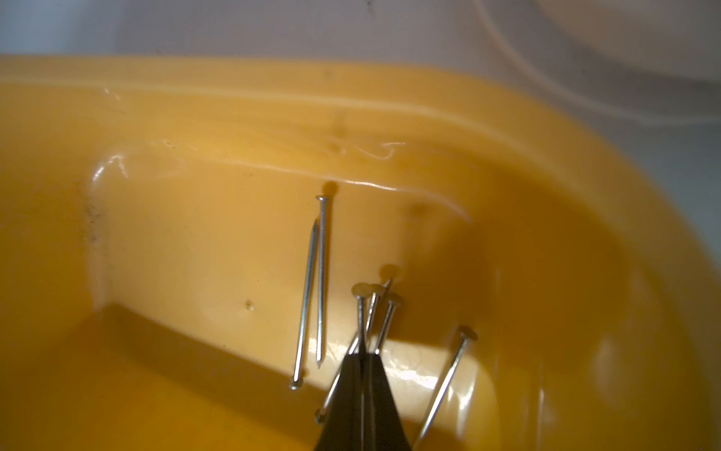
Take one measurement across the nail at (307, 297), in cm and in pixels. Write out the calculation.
Real size ~ 7.8 cm
Endpoints: (295, 389), (318, 223)
Apparent size = sqrt((318 - 295)**2 + (389 - 223)**2) = 168 px
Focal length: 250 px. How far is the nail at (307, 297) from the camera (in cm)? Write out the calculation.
Distance from the camera = focal length * real size / apparent size = 250 * 7.8 / 168 = 11.6 cm
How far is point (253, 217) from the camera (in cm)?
11.6
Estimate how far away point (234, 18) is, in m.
0.110
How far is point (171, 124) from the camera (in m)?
0.117
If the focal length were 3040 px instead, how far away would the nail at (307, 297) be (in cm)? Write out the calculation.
Distance from the camera = focal length * real size / apparent size = 3040 * 7.8 / 168 = 141.1 cm
